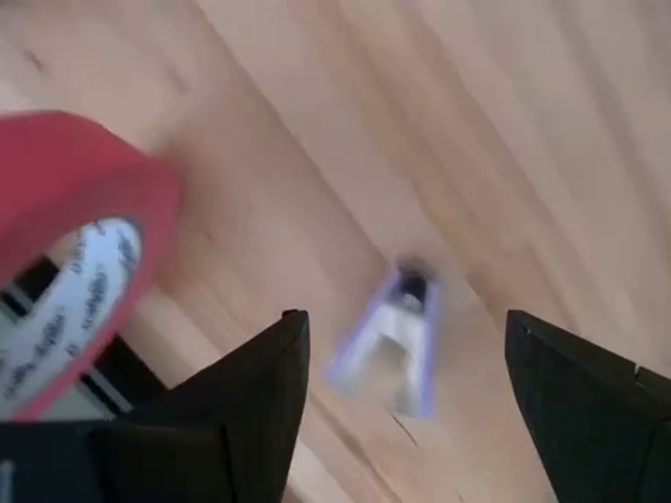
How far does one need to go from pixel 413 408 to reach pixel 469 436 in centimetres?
2.9

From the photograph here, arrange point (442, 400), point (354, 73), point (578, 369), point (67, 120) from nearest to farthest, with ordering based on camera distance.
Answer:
1. point (578, 369)
2. point (67, 120)
3. point (354, 73)
4. point (442, 400)

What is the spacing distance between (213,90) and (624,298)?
0.539ft

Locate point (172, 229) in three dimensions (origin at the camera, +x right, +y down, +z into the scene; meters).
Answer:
(-0.064, -0.009, 0.185)

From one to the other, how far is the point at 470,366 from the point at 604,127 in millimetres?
101

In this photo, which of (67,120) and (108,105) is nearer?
(67,120)

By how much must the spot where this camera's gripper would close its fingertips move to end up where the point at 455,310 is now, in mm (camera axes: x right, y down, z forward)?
(28, 3, 64)

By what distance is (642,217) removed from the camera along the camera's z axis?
0.142 meters

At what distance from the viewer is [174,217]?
176 millimetres

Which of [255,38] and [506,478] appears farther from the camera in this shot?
[506,478]

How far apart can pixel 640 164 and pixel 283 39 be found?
0.123 m

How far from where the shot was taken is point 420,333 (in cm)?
16.6

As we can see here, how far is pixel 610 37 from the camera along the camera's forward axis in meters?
0.126

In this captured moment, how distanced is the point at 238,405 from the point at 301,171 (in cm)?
11.4

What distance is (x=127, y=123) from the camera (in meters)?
0.178

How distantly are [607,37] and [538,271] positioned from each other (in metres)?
0.077

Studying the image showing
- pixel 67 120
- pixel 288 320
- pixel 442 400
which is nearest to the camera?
pixel 288 320

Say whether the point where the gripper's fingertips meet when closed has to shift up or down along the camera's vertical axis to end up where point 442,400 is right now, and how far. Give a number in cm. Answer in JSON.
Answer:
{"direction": "down", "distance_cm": 4.4}

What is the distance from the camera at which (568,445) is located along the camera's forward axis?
76mm

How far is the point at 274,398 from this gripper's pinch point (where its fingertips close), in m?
0.042

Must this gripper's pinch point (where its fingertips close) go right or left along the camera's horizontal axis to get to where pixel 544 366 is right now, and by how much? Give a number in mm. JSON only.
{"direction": "right", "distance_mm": 22}

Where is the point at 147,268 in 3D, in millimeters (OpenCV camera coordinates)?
(-75, 7, 188)

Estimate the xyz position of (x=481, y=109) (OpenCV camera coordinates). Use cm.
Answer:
(4.7, -4.6, 14.3)

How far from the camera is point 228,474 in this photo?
6.1cm

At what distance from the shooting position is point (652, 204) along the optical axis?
14.0 centimetres

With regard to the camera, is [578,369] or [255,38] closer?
[578,369]

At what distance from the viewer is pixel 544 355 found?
0.274 feet
